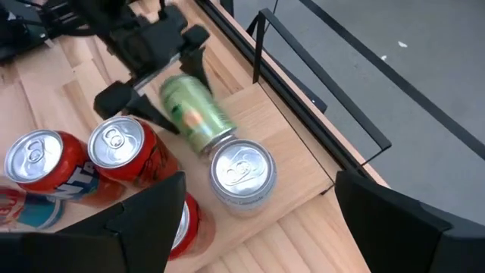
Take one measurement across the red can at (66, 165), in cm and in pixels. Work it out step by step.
True span ≈ 6.5 cm
Opposite edges: (60, 198), (73, 136)
Apparent span = √((73 − 60)² + (198 − 136)²) = 63 px
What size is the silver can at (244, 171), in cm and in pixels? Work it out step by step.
True span ≈ 6.2 cm
Opposite edges: (222, 202), (263, 147)
Apparent span = √((263 − 222)² + (202 − 147)²) = 69 px
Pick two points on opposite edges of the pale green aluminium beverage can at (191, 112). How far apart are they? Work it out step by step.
True span ≈ 5.5 cm
Opposite edges: (175, 125), (211, 98)
Apparent span = √((211 − 175)² + (125 − 98)²) = 45 px
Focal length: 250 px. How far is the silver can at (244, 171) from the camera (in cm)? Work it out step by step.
Distance from the camera = focal length × true span ÷ apparent span = 250 × 6.2 ÷ 69 = 22.5 cm
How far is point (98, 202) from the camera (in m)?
0.303
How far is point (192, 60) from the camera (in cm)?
35.1
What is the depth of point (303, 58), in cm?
25.1
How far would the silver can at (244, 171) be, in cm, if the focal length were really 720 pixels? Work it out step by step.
Distance from the camera = focal length × true span ÷ apparent span = 720 × 6.2 ÷ 69 = 64.7 cm
